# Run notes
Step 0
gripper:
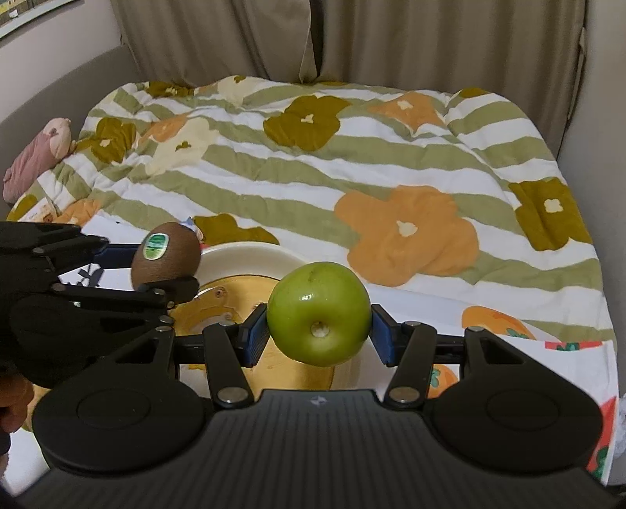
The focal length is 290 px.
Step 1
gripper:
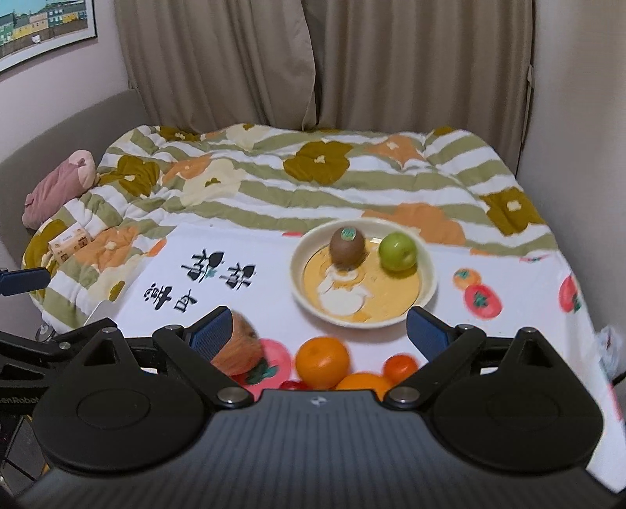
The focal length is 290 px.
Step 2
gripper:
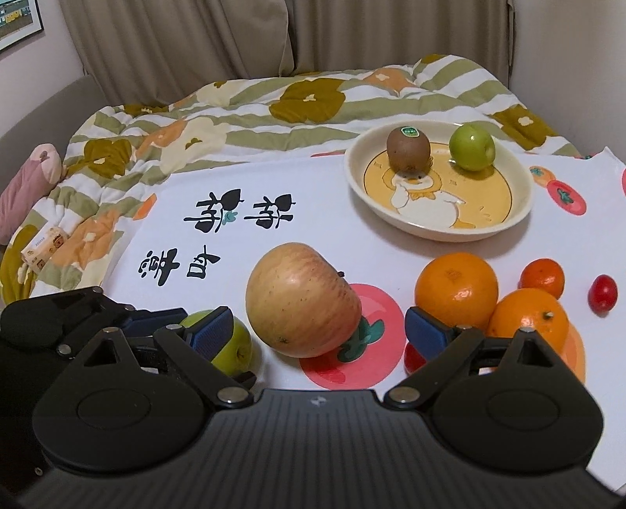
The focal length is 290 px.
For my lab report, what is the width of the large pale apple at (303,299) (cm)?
Approximately 6.9 centimeters.

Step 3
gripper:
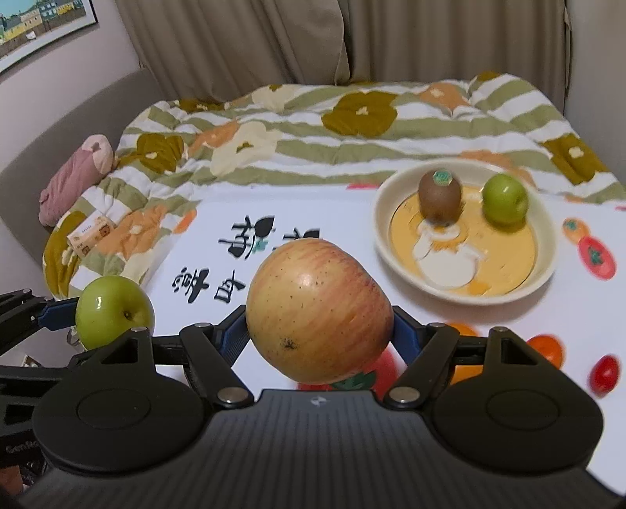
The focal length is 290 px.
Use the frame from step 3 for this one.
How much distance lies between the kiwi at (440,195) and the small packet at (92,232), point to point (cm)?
My estimate is 88.7 centimeters.

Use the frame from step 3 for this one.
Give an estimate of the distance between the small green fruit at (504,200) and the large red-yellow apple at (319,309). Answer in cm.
About 24.3 centimeters, straight-line.

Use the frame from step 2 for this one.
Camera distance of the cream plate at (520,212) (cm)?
It's about 20.4 centimeters away.

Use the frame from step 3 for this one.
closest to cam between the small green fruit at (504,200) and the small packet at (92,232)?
Going with the small green fruit.

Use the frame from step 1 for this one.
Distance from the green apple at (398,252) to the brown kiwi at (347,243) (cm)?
Straight line: 7.0 centimeters.

